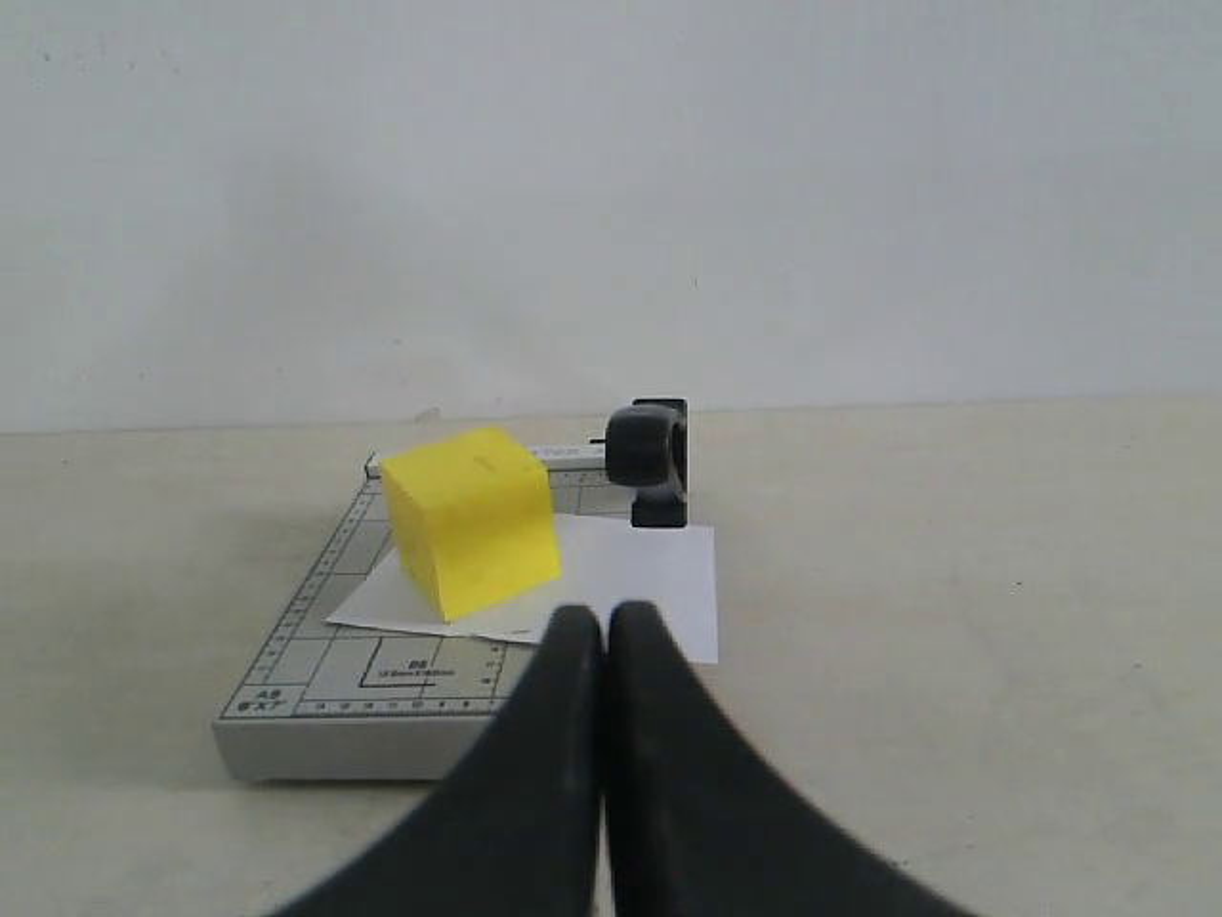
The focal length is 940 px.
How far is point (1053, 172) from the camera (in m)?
0.61
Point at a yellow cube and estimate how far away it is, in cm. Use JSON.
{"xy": [468, 497], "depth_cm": 42.0}
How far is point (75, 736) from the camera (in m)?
0.45
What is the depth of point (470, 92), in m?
0.63
